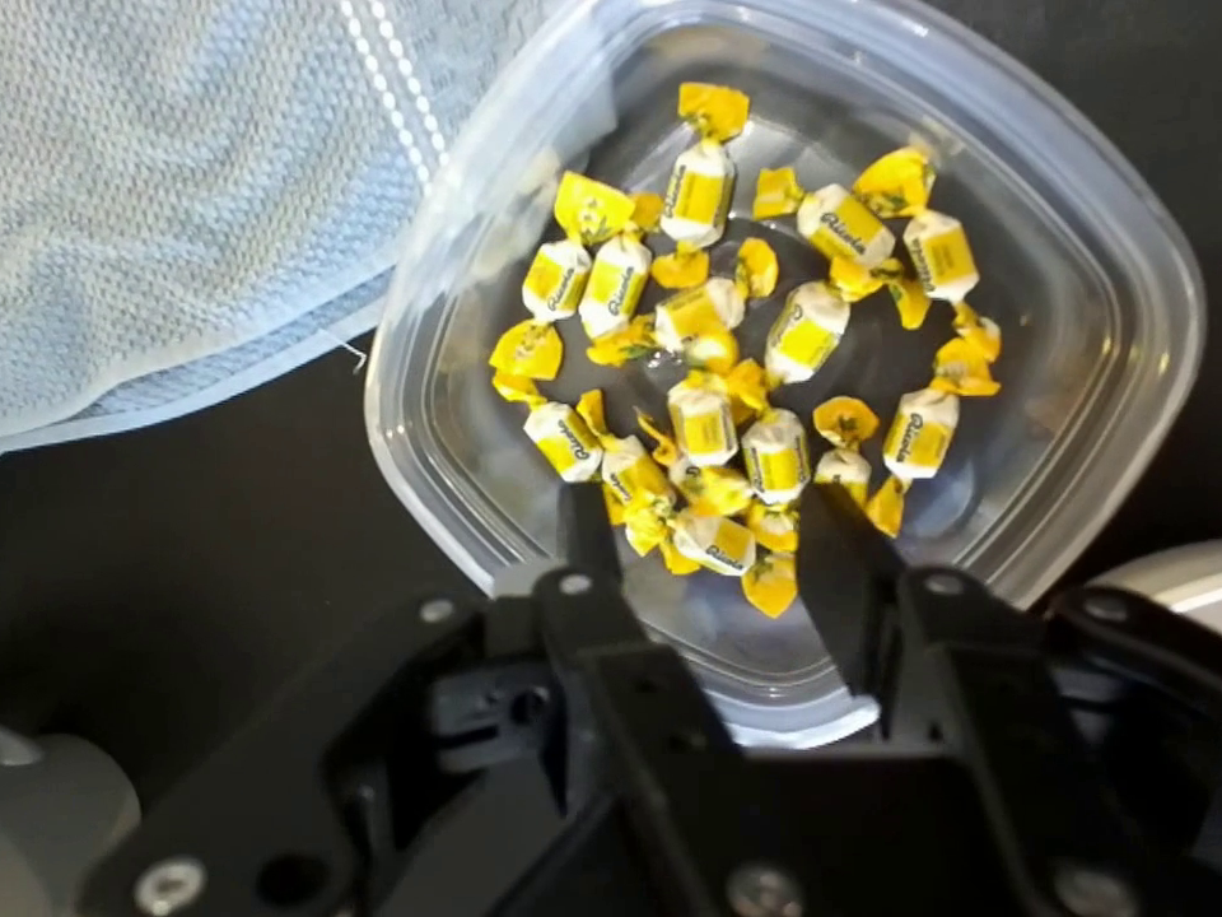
The object referred to as the yellow-and-white candy @ (x=810, y=326) is roughly 1.1 in long.
Seen from the camera, the yellow-and-white candy @ (x=810, y=326) lies at a depth of 9.7 in.
The distance from the camera to the plastic tub @ (x=867, y=78) is 8.0 in.
The real-world distance between the plastic tub @ (x=867, y=78) and the yellow-and-white candy @ (x=810, y=326) is approximately 2.5 in.
